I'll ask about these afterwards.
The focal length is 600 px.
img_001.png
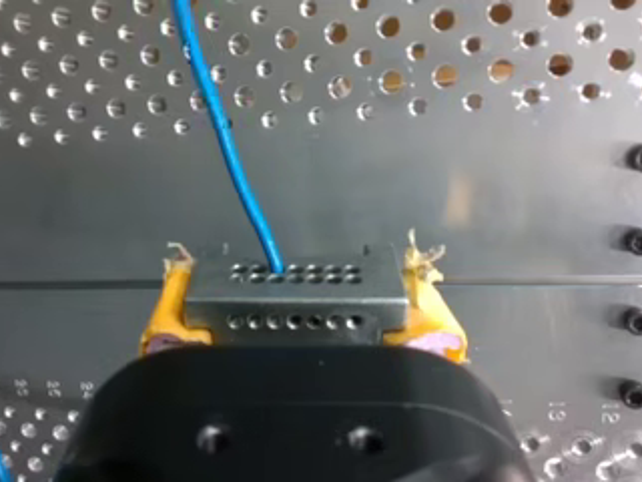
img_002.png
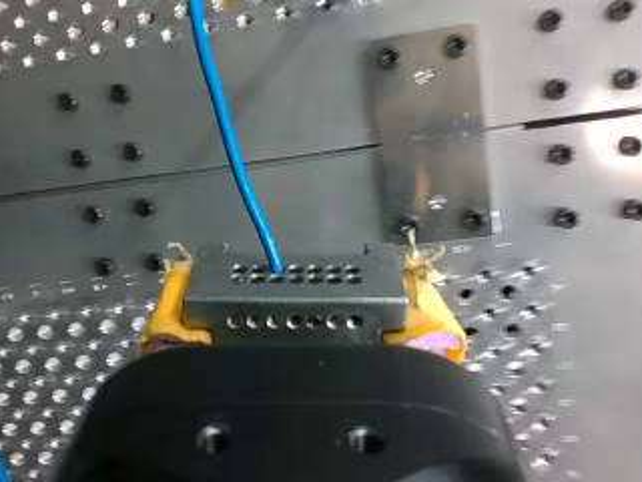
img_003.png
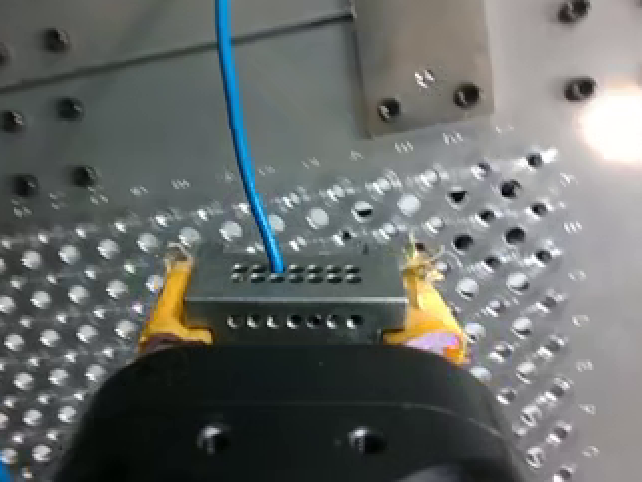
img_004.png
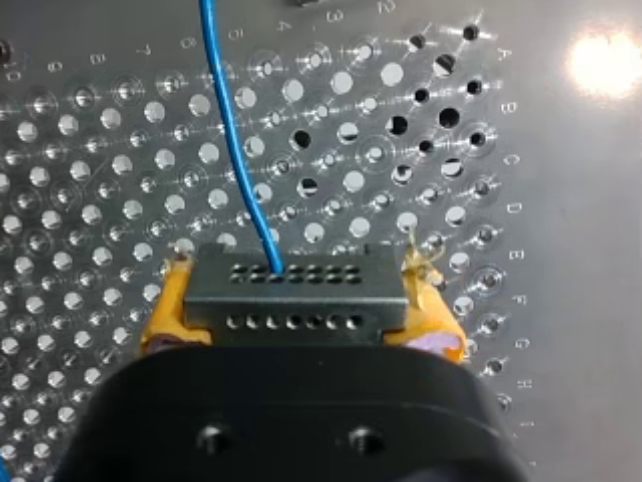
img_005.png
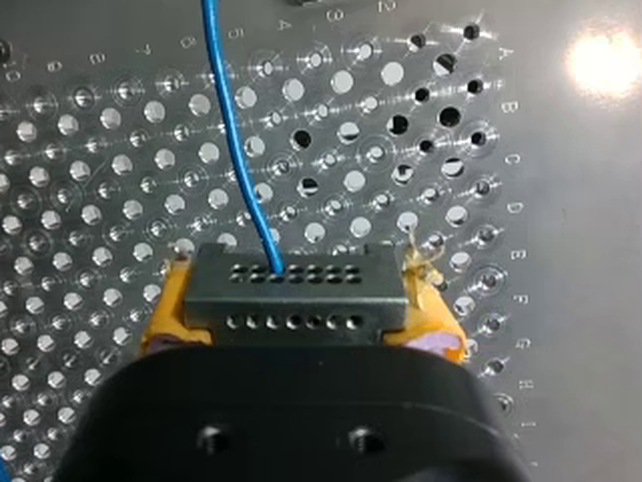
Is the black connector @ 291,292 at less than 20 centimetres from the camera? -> Yes
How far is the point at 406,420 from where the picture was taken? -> 7.6 centimetres
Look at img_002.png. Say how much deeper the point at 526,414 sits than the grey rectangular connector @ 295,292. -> 20.1 centimetres
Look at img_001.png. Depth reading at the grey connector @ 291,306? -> 11.2 centimetres
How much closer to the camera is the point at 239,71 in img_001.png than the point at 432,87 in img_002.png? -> 4.4 centimetres
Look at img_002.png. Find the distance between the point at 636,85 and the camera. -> 27.8 centimetres
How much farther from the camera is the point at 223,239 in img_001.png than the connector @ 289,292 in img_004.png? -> 14.8 centimetres
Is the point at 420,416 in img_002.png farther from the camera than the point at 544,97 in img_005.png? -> No
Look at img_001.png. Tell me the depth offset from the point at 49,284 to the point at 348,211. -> -4.3 centimetres
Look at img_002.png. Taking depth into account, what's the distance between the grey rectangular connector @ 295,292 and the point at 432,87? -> 20.0 centimetres
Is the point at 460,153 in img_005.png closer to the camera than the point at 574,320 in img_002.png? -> Yes
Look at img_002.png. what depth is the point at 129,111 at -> 31.5 centimetres
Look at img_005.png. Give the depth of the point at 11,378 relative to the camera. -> 30.1 centimetres
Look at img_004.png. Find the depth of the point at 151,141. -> 25.8 centimetres
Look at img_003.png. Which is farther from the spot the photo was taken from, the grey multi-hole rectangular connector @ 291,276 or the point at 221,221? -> The point at 221,221
